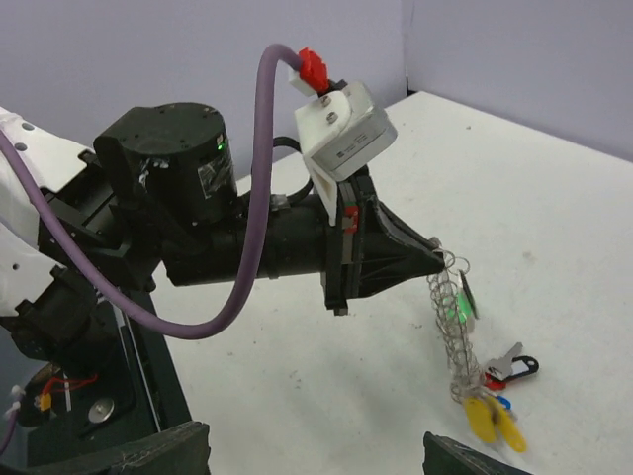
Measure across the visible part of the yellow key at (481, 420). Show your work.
Real span ≈ 3.8 cm
Edge pixels: (474, 398), (488, 442)
Span in pixels = √((488 - 474)² + (442 - 398)²) = 46 px
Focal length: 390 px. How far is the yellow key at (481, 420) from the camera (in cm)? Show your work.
Distance = focal length × real span / span in pixels = 390 × 3.8 / 46 = 32.2 cm
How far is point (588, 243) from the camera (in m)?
0.442
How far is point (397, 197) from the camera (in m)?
0.577
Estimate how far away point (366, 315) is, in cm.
44.7
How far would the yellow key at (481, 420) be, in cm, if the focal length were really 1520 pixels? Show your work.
Distance = focal length × real span / span in pixels = 1520 × 3.8 / 46 = 125.6 cm
